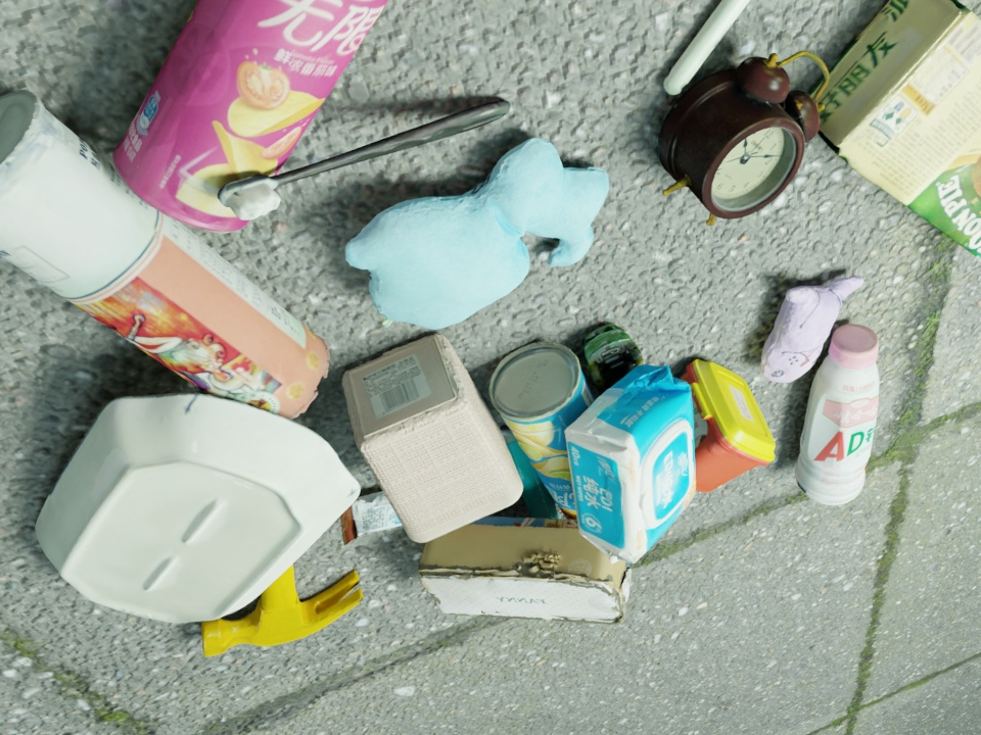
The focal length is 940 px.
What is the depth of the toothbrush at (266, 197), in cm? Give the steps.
Opposite edges: (220, 201), (511, 109)
Real size parallel to the image plane ≈ 16.0 cm
Apparent size = √((511 - 220)² + (201 - 109)²) = 305 px
Distance = focal length × real size / apparent size = 940 × 16.0 / 305 = 49.3 cm
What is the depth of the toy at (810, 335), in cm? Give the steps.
Opposite edges: (840, 275), (775, 382)
Real size parallel to the image plane ≈ 10.3 cm
Apparent size = √((840 - 775)² + (382 - 275)²) = 125 px
Distance = focal length × real size / apparent size = 940 × 10.3 / 125 = 77.5 cm
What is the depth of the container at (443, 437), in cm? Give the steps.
Opposite edges: (385, 352), (471, 523)
Real size parallel to the image plane ≈ 13.5 cm
Apparent size = √((471 - 385)² + (523 - 352)²) = 191 px
Distance = focal length × real size / apparent size = 940 × 13.5 / 191 = 66.4 cm
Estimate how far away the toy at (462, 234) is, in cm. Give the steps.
Opposite edges: (370, 296), (608, 176)
Real size parallel to the image plane ≈ 16.5 cm
Apparent size = √((608 - 370)² + (296 - 176)²) = 267 px
Distance = focal length × real size / apparent size = 940 × 16.5 / 267 = 58.1 cm
